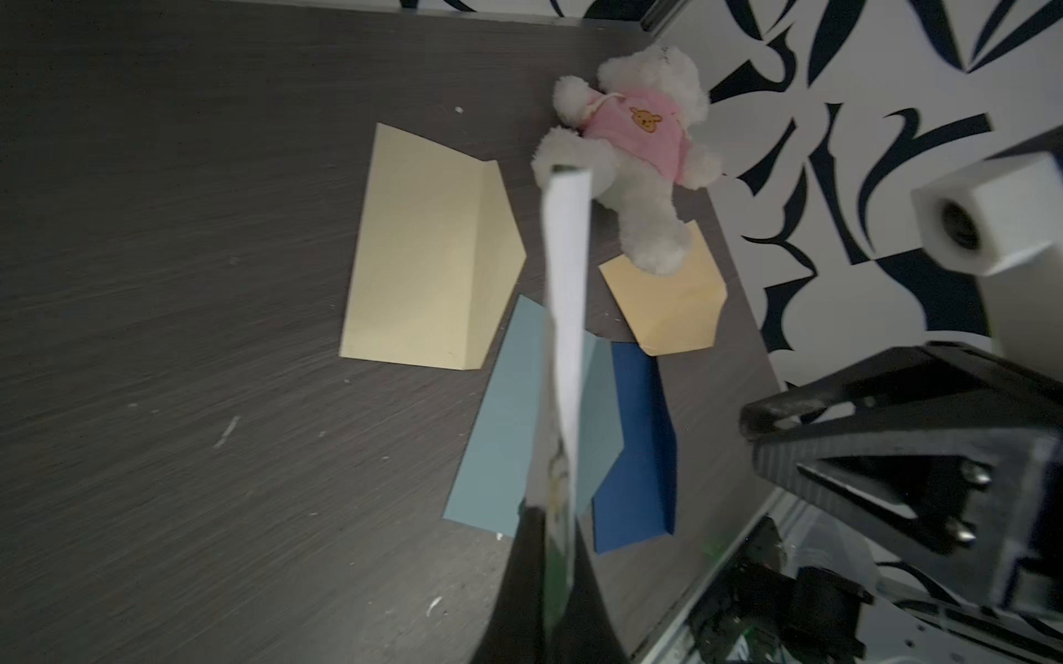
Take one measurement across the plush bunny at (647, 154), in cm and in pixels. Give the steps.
True span ~ 19.7 cm
Edge pixels: (560, 118), (712, 181)
Apparent span = sqrt((712 - 560)**2 + (181 - 118)**2) = 165 px
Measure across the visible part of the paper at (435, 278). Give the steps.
True span ~ 21.7 cm
Edge pixels: (421, 364), (457, 152)
Apparent span = sqrt((457 - 421)**2 + (364 - 152)**2) = 215 px
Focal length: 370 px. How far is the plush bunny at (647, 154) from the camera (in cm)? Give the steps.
Depth = focal length * true span / apparent span = 370 * 19.7 / 165 = 44.2 cm
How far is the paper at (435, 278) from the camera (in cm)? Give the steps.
Depth = focal length * true span / apparent span = 370 * 21.7 / 215 = 37.3 cm
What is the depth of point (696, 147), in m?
0.453
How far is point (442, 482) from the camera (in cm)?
34.0
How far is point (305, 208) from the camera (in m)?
0.324
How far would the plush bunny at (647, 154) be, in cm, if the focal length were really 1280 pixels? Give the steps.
Depth = focal length * true span / apparent span = 1280 * 19.7 / 165 = 152.8 cm
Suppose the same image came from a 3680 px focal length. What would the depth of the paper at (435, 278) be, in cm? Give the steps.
Depth = focal length * true span / apparent span = 3680 * 21.7 / 215 = 371.4 cm
